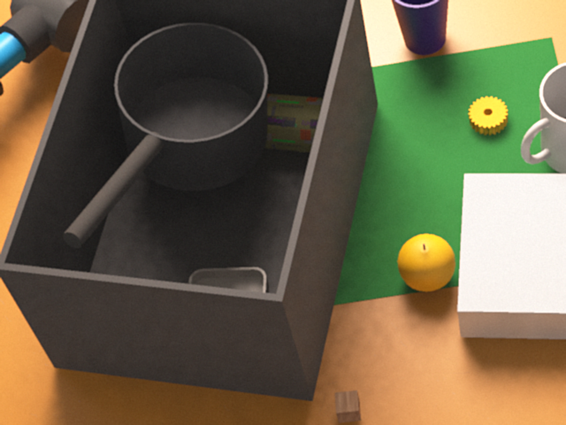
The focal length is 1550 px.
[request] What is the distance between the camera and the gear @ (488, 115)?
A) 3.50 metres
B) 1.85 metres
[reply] B
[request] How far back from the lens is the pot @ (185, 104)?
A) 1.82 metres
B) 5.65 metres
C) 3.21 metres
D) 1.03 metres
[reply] A
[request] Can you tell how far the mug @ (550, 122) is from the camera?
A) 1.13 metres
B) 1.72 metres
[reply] B
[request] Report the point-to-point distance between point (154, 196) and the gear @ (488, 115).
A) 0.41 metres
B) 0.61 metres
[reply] A
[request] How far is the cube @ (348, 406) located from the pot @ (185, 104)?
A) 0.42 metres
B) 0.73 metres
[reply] A
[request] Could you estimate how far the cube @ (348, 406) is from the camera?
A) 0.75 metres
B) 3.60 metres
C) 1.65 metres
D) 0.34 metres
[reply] C
